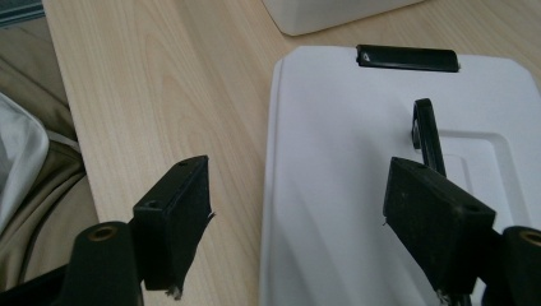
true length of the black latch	3 in
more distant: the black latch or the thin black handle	the black latch
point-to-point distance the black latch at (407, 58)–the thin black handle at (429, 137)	3 in
